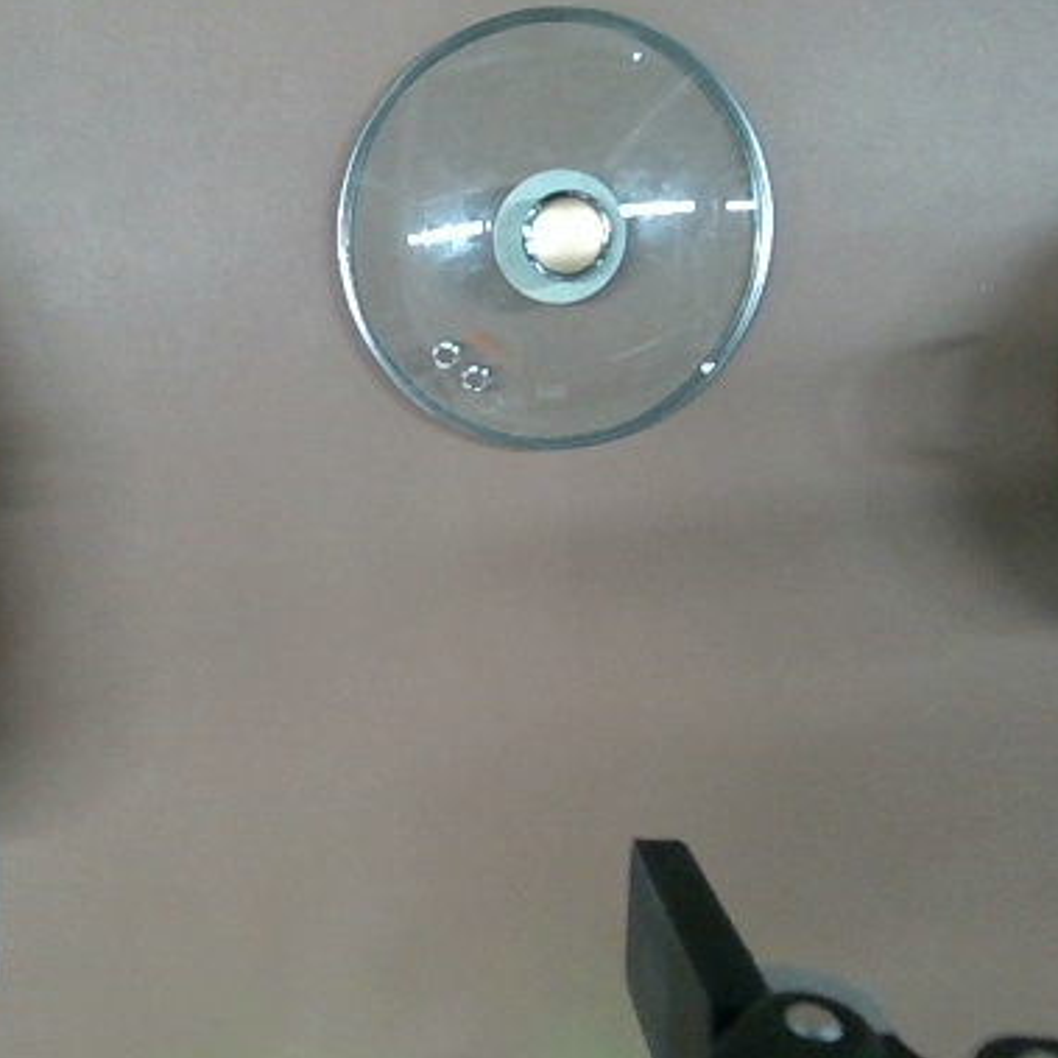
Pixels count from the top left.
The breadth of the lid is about 24.1 centimetres.
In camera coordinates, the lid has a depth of 57.1 centimetres.
